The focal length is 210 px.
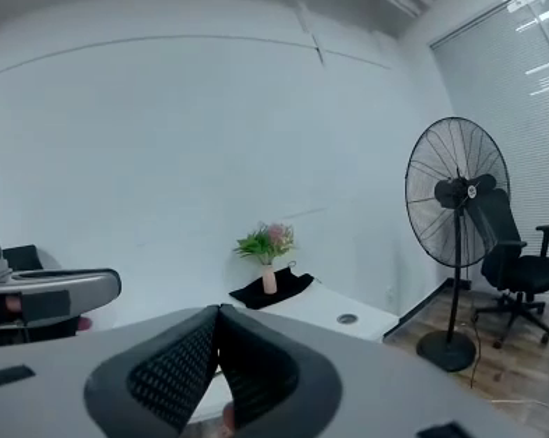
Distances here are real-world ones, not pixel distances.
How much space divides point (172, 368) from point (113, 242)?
92.7 centimetres

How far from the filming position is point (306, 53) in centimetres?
118.7

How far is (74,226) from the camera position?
647 millimetres

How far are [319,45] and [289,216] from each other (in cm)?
123.1

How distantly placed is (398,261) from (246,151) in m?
1.355

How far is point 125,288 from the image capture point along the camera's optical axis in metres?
0.752

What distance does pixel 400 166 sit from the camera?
61.29 inches

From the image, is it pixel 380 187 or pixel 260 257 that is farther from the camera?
pixel 380 187

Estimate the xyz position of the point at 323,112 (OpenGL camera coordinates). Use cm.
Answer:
(31.9, 63.8, -121.8)

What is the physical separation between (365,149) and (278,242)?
929 mm

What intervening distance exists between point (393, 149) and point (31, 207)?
2234 millimetres

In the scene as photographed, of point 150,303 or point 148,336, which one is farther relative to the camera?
point 150,303

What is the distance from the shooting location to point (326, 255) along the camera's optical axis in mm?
1218

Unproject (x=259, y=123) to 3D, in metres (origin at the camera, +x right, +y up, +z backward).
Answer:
(-0.065, 0.490, -1.027)

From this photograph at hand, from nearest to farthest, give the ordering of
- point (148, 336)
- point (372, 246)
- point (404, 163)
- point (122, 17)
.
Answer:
point (148, 336)
point (122, 17)
point (372, 246)
point (404, 163)

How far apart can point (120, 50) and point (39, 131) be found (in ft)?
1.903

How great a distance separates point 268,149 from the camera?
1052mm

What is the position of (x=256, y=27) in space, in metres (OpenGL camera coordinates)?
(-0.047, 1.187, -1.029)

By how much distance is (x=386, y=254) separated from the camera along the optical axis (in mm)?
1465

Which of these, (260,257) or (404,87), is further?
(404,87)

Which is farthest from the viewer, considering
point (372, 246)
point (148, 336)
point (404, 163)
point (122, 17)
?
point (404, 163)

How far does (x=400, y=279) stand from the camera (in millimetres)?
1553

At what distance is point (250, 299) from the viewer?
849mm
